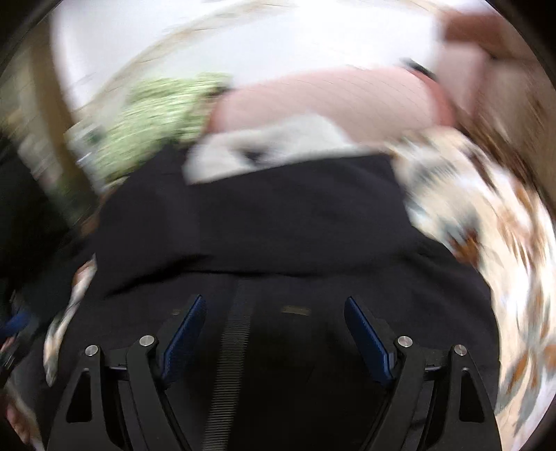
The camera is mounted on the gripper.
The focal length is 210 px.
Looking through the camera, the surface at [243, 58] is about 60.7 centimetres away.
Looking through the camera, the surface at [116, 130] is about 57.9 centimetres away.
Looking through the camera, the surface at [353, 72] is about 47.7 centimetres away.
